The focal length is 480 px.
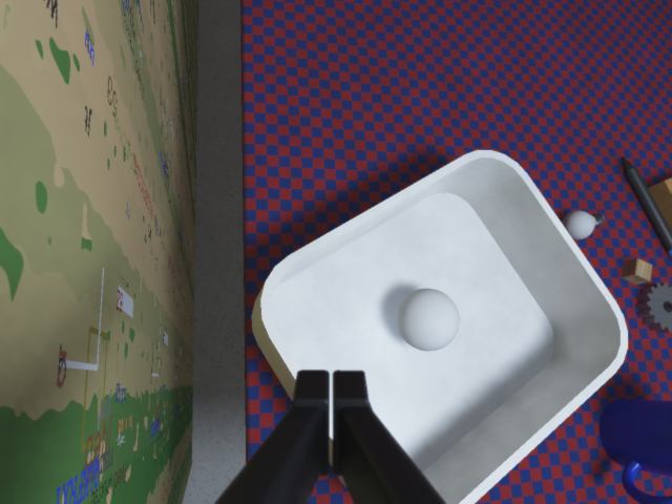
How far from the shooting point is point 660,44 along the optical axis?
656 millimetres

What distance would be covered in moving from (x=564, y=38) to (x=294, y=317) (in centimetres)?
50.4

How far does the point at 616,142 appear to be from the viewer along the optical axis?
1.935 feet

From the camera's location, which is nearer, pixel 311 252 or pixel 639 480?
pixel 311 252

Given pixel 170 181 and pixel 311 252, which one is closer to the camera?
pixel 311 252

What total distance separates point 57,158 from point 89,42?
0.236 feet

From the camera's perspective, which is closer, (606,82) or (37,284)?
(37,284)

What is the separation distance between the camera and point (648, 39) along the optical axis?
0.653m

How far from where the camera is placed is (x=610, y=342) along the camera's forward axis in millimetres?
422

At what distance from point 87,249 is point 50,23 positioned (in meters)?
0.088

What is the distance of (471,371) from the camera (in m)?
0.463

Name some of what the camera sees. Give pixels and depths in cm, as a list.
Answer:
- marker (648,206): 56.0 cm
- ball (427,319): 40.7 cm
- gear (655,307): 52.0 cm
- bin (501,294): 49.2 cm
- bulb (582,224): 50.7 cm
- cube (636,271): 52.1 cm

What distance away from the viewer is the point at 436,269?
482 millimetres

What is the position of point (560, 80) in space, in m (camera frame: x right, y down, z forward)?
(0.279, -0.213, 0.593)

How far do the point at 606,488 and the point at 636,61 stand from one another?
1.744 ft

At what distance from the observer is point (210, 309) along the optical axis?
1332mm

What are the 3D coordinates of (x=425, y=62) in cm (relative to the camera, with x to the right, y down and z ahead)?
(10.3, -21.8, 55.0)

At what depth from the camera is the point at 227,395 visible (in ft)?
4.215
